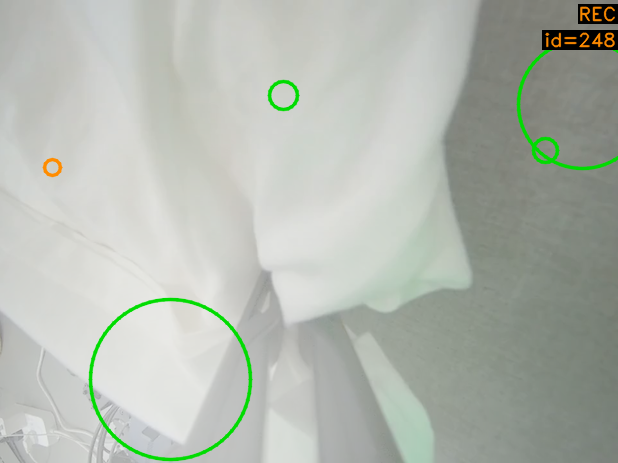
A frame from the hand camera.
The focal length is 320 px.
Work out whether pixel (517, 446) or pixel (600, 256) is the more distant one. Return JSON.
{"result": "pixel (517, 446)"}

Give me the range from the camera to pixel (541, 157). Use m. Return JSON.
{"result_m": 0.075}

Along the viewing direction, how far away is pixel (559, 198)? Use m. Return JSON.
{"result_m": 0.077}

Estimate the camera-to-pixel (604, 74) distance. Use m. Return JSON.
{"result_m": 0.072}

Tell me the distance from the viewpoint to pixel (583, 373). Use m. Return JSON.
{"result_m": 0.087}

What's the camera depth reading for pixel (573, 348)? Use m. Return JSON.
{"result_m": 0.086}

